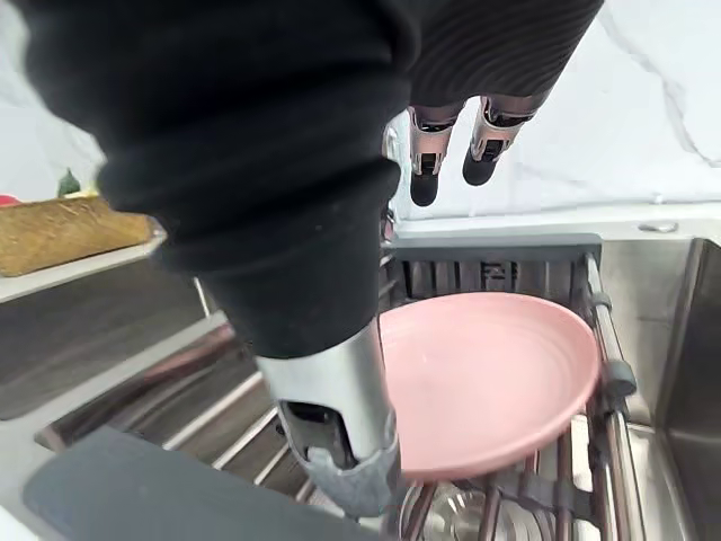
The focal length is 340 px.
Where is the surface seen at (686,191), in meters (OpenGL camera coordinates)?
(0.345, 0.096, -0.346)

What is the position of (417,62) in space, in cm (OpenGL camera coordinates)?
(1.2, 3.9, -6.0)

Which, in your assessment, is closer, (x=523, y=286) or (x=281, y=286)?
(x=281, y=286)

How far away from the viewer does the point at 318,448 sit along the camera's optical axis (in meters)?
0.074

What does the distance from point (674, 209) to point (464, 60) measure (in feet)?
1.384

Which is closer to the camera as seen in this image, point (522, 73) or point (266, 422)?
point (522, 73)

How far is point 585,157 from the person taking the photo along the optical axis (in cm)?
38.5

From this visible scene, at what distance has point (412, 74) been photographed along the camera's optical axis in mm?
65

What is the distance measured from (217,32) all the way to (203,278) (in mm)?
34

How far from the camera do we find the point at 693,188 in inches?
13.52

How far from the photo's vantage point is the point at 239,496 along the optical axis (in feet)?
0.345

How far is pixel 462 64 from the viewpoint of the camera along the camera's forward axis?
0.063 metres

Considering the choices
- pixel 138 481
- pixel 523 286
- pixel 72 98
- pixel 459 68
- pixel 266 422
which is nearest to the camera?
pixel 72 98

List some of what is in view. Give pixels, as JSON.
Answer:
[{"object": "plate", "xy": [497, 384]}]

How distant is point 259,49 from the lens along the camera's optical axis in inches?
1.63

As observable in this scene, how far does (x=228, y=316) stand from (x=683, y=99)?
0.478 m

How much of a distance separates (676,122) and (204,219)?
476 mm

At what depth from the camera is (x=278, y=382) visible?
0.217ft
